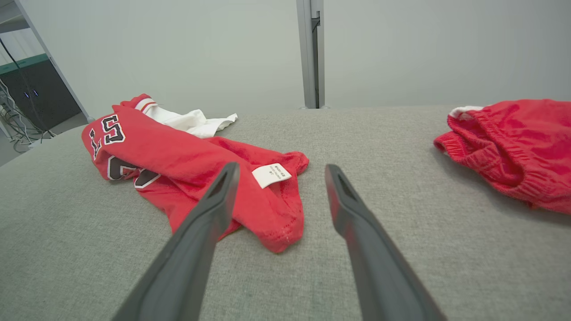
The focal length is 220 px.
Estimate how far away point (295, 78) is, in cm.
66.3
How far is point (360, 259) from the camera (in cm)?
6.8
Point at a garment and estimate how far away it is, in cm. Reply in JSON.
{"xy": [173, 162], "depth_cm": 22.2}
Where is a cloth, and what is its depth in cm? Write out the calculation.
Location: (191, 123)
Opposite edges: (134, 108), (225, 127)
Size in the image = sqrt((225 - 134)^2 + (127 - 108)^2) = 93 px
Real size: about 14.3 cm
Distance from the camera = focal length * real size / size in the image = 220 * 14.3 / 93 = 33.8 cm
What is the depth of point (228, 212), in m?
0.087
